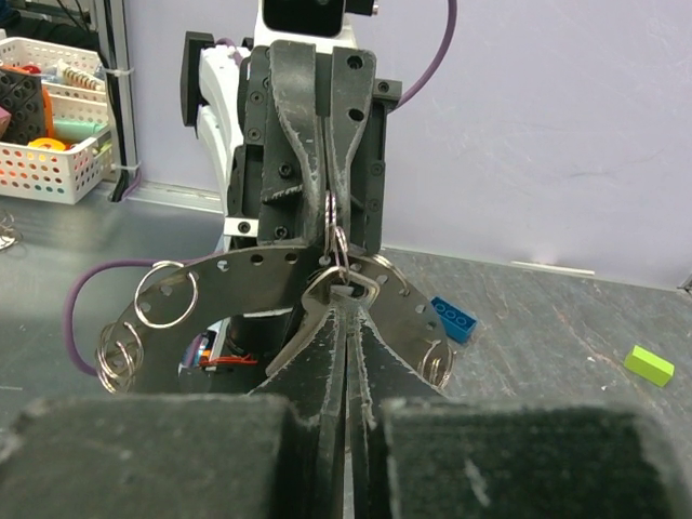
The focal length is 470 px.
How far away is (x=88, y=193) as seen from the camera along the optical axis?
699 millimetres

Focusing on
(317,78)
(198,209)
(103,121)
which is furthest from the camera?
(103,121)

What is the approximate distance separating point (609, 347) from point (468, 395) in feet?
0.826

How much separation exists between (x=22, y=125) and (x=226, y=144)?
1.529 ft

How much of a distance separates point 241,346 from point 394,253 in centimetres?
31.7

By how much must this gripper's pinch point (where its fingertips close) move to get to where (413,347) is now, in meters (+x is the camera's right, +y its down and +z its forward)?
(0.025, 0.016, 0.025)

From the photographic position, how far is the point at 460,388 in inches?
20.74

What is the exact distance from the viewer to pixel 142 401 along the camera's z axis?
35 millimetres

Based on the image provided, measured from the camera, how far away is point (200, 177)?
74.1 cm

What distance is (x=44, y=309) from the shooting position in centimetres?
50.8

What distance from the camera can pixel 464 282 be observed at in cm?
69.1

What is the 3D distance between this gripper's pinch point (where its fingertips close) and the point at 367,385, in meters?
0.066

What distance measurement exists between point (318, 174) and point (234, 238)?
0.268ft

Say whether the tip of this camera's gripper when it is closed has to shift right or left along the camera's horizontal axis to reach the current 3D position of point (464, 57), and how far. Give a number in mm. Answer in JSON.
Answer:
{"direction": "right", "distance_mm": 162}

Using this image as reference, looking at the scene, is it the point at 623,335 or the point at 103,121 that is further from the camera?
the point at 103,121

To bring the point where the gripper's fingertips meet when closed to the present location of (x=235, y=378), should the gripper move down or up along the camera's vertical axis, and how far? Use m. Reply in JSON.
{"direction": "down", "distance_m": 0.103}

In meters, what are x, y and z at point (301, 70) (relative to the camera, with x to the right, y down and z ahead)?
(-0.020, -0.086, 0.214)

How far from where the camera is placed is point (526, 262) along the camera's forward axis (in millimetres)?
842

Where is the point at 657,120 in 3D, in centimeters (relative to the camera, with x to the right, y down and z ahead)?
(46.5, -20.7, 68.5)

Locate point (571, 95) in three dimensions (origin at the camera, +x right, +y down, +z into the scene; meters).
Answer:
(0.325, -0.236, 0.666)

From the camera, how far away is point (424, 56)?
636 millimetres

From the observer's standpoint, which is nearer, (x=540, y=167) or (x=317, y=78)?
(x=317, y=78)

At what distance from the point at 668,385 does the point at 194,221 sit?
2.249 feet

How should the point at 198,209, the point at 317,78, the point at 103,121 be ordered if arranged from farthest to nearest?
the point at 103,121, the point at 198,209, the point at 317,78

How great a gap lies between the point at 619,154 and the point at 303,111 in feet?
2.249

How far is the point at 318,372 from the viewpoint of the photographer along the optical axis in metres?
0.090

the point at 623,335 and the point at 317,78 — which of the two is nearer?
the point at 317,78
